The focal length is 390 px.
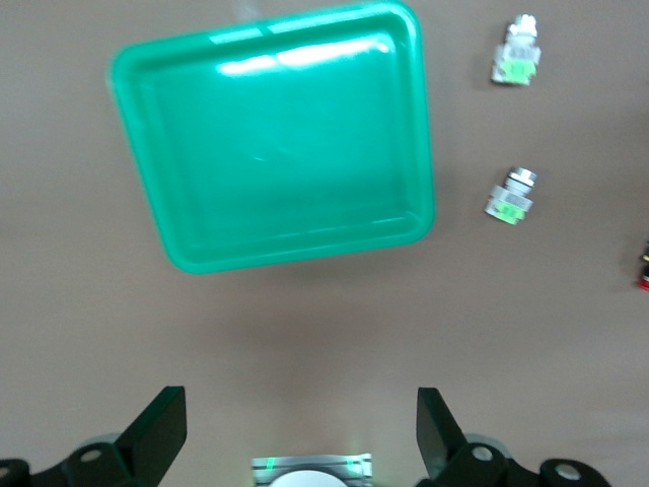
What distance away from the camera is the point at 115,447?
10.9 cm

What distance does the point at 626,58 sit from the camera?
0.423 meters

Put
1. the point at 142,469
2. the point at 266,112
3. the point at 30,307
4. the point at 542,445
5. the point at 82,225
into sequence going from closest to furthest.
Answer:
the point at 142,469 < the point at 266,112 < the point at 82,225 < the point at 30,307 < the point at 542,445

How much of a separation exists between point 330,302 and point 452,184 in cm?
22.4

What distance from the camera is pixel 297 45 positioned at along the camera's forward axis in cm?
42.0

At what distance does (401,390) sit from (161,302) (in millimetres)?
375

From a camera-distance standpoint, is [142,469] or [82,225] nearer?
[142,469]

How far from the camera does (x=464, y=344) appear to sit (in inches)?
22.31

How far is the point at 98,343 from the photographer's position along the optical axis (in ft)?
1.883

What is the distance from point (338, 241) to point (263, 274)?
11.5 cm

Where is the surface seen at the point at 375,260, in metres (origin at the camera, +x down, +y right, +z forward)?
(0.016, 0.063, 0.518)

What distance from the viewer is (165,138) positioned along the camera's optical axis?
459mm

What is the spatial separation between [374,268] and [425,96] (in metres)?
0.219

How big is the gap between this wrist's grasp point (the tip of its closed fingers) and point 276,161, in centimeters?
35.0

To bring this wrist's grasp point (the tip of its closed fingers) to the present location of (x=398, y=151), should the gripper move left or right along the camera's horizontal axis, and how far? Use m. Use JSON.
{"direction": "right", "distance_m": 0.093}

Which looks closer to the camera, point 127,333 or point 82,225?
point 82,225

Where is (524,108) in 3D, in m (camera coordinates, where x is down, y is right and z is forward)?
(-0.159, 0.224, 0.444)

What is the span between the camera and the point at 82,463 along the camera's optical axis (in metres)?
0.100

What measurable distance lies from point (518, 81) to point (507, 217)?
15.7 centimetres

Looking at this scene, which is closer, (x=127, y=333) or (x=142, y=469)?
(x=142, y=469)

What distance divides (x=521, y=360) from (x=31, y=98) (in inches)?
28.41

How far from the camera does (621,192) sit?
48.0 centimetres

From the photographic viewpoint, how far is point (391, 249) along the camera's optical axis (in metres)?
0.512

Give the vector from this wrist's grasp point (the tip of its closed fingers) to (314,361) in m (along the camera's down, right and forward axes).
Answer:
(0.106, -0.009, 0.416)

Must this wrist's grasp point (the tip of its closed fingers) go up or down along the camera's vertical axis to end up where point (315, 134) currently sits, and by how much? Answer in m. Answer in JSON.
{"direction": "up", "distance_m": 0.194}

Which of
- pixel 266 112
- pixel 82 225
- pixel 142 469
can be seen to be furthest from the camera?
pixel 82 225

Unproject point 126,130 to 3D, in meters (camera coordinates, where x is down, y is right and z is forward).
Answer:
(-0.138, -0.237, 0.459)
